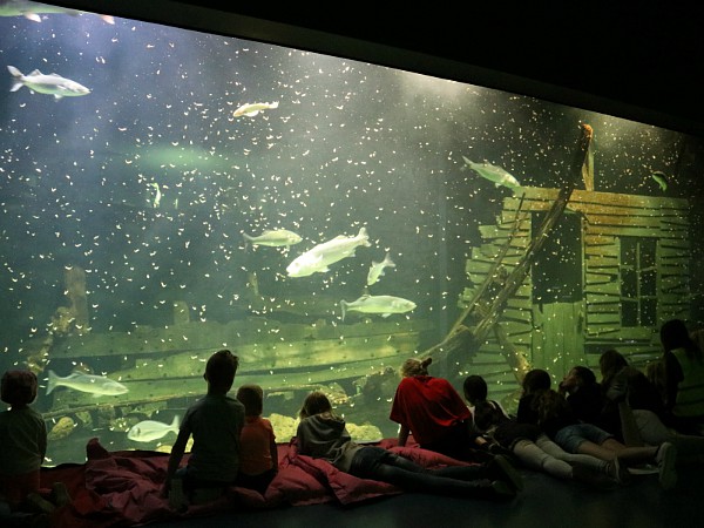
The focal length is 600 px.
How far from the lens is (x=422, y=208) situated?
34.1 feet

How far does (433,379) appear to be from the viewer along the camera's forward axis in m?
4.85

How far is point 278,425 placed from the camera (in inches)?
386

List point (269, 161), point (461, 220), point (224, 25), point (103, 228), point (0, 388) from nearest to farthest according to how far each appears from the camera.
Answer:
point (0, 388) < point (224, 25) < point (461, 220) < point (269, 161) < point (103, 228)

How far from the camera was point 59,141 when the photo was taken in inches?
544

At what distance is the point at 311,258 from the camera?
28.8 ft

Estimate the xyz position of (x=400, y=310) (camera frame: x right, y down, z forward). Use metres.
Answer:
(0.72, 0.68, 8.88)

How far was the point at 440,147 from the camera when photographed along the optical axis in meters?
10.9

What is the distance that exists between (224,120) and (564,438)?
410 inches

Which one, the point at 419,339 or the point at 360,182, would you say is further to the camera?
the point at 360,182

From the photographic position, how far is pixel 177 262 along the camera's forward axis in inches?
608

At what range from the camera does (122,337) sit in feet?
32.5

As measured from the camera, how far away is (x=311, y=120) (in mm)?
12875

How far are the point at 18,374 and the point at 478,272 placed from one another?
787cm

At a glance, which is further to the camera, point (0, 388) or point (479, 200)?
point (479, 200)

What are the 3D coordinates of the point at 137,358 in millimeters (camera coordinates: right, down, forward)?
(-3391, 1496, 9523)

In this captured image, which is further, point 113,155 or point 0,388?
point 113,155

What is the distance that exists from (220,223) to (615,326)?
27.5ft

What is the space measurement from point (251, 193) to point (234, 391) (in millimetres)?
4235

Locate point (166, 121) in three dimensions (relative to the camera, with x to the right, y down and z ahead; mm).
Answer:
(-4645, -3561, 15023)

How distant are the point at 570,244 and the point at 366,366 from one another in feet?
13.4

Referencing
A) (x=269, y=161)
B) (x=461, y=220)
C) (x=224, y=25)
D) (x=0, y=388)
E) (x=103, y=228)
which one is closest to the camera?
(x=0, y=388)

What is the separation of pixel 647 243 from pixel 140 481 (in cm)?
914
